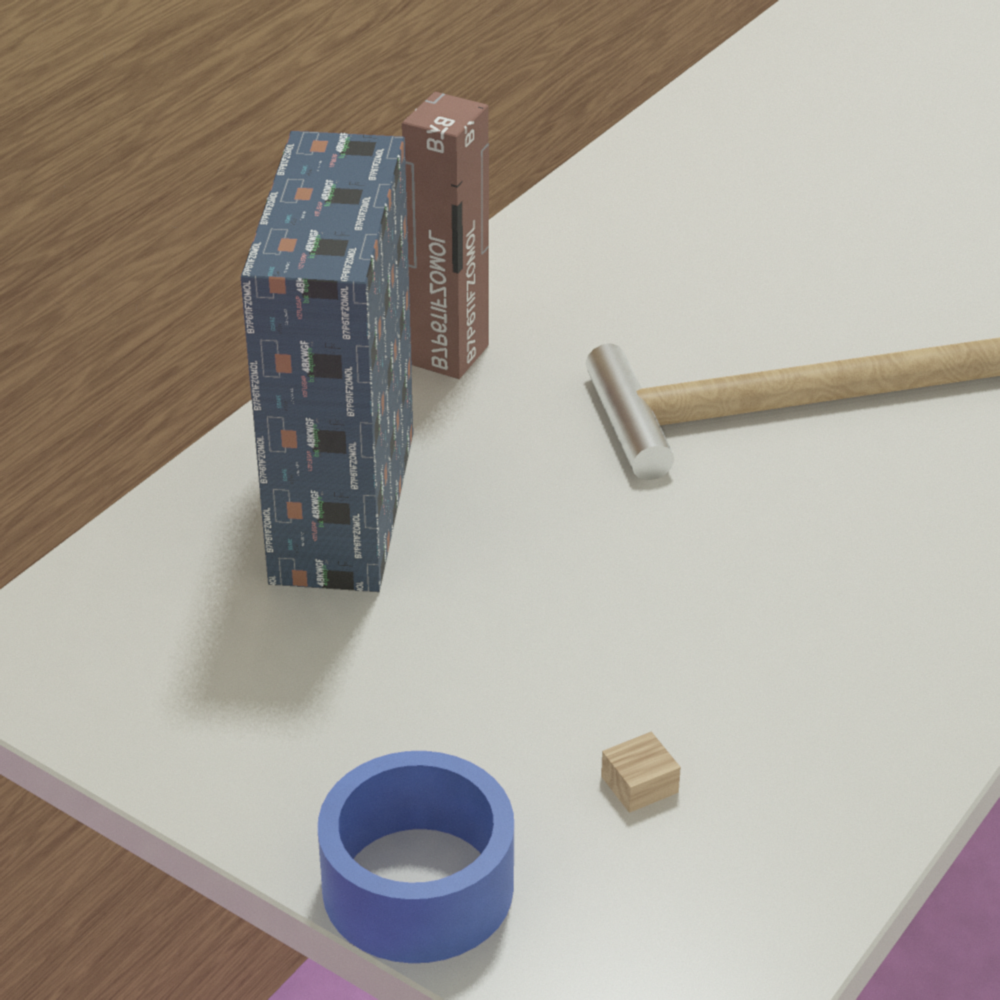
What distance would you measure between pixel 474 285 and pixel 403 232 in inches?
5.62

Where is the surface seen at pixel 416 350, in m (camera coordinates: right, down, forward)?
(-0.055, -0.098, 1.413)

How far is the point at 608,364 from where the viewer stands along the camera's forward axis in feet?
4.533

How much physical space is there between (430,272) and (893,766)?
1.448 feet

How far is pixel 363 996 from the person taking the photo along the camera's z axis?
2195 millimetres

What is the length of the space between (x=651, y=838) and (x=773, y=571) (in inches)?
8.77

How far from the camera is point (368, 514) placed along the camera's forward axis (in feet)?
3.983

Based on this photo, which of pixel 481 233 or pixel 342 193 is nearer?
pixel 342 193

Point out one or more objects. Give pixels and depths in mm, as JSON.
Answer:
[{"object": "block", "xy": [640, 771], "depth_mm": 1118}]

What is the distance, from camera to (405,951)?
1041mm

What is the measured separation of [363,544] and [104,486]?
1.536 ft

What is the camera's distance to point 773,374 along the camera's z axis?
4.509 ft

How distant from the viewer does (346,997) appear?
2194 mm

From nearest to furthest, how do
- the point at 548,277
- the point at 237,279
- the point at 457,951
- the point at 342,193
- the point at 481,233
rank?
the point at 457,951
the point at 342,193
the point at 481,233
the point at 548,277
the point at 237,279

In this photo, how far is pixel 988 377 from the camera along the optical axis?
141.5 centimetres

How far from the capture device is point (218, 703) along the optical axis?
1.182 meters

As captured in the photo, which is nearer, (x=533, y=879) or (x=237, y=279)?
(x=533, y=879)

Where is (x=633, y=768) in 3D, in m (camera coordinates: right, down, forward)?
(0.069, 0.139, 1.119)
